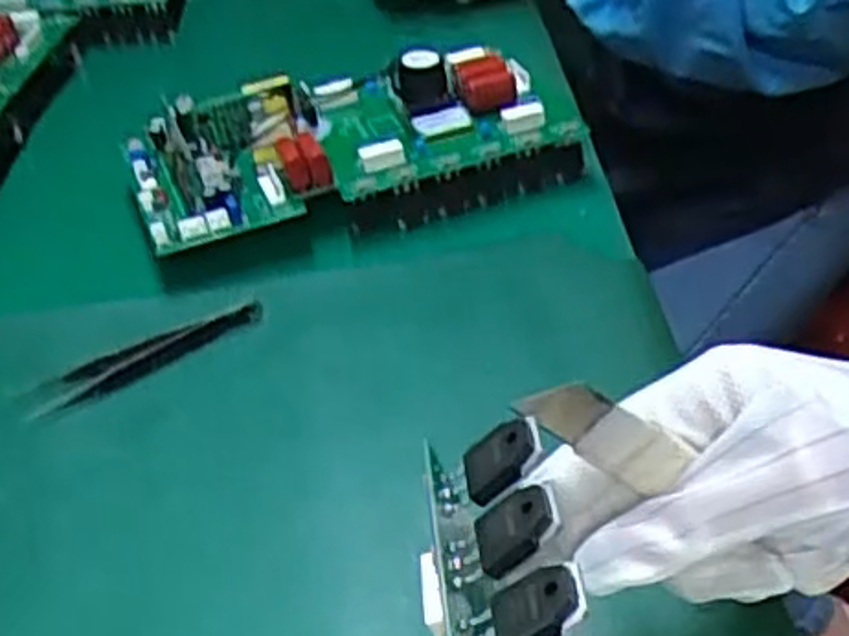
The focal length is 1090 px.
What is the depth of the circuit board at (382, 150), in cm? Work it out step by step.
Edge pixels: (133, 201), (577, 121)
True size across the line of sight ≈ 24.4 cm
Size in the image = sqrt((577 - 133)^2 + (201 - 121)^2) = 451 px
Depth = focal length * true size / size in the image = 1090 * 24.4 / 451 = 59.0 cm
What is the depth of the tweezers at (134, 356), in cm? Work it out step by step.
Edge pixels: (39, 402), (261, 316)
True size across the line of sight ≈ 10.6 cm
Size in the image = sqrt((261 - 39)^2 + (402 - 316)^2) = 238 px
Depth = focal length * true size / size in the image = 1090 * 10.6 / 238 = 48.5 cm
